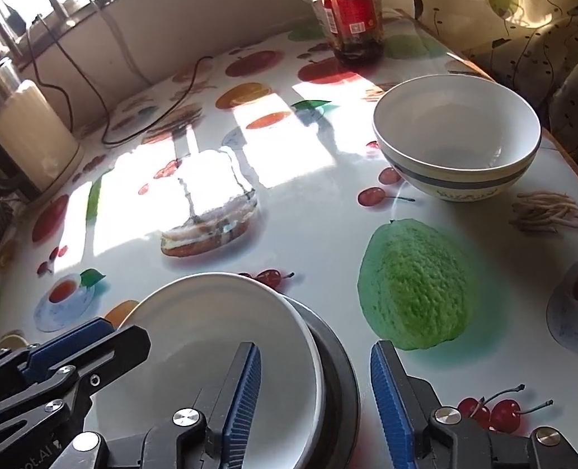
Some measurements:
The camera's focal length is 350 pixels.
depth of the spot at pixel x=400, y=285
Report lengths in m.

About 0.199 m.

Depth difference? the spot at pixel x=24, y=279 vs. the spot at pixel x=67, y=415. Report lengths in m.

About 0.274 m.

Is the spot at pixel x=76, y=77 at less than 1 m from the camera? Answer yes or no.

Yes.

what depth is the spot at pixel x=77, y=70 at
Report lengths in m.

About 0.540 m.

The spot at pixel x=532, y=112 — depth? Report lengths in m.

About 0.171 m.

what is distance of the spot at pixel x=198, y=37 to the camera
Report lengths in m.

About 0.549 m.

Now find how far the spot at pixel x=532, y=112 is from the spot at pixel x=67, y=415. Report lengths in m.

About 0.280 m.

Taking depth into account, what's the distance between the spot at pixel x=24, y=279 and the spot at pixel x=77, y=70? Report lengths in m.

About 0.438 m.

